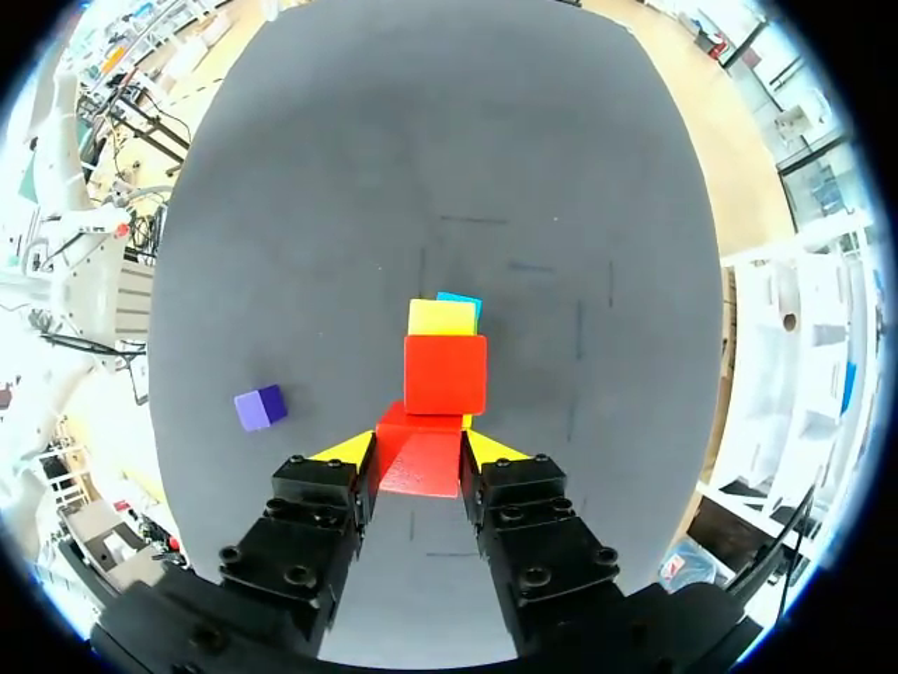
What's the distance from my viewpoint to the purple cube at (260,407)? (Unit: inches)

8 inches.

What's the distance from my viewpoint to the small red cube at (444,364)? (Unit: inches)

4 inches.

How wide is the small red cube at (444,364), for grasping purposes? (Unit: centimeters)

3 centimeters.

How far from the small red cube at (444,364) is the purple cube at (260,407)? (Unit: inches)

7 inches.

